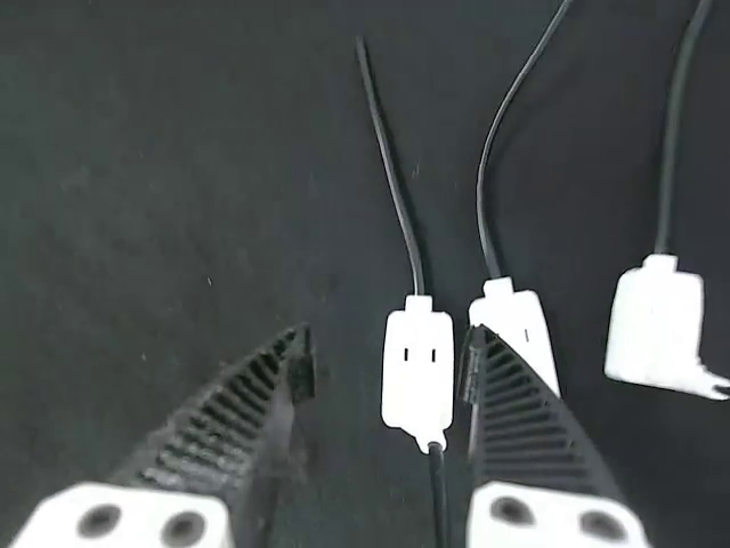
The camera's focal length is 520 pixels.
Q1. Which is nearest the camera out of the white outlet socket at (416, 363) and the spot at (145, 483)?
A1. I'd say the spot at (145, 483).

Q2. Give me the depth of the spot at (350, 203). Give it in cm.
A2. I'd estimate 24.5 centimeters.

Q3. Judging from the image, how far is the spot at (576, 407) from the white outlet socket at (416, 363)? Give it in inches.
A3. Looks like 3.1 inches.

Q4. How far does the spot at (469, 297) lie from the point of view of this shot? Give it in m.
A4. Approximately 0.239 meters.

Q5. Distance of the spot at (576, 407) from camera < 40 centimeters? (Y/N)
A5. Y.

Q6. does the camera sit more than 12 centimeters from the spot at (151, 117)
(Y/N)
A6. Y.

